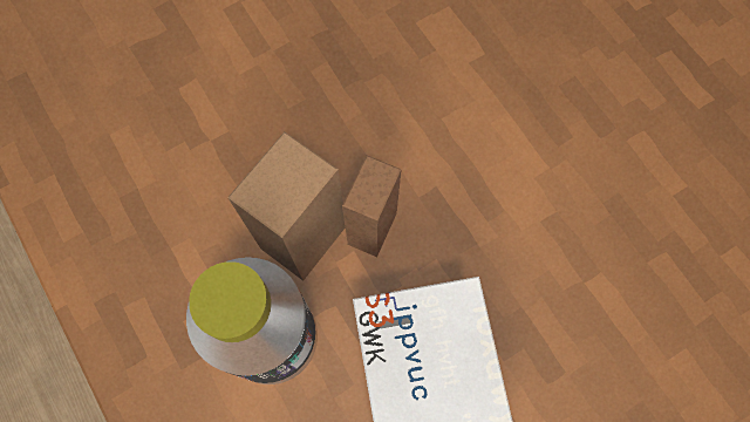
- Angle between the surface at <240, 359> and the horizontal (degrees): 61
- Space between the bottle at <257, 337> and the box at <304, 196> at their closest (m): 0.01
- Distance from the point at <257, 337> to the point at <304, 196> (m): 0.07
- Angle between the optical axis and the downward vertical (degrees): 18
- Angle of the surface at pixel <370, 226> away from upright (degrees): 0
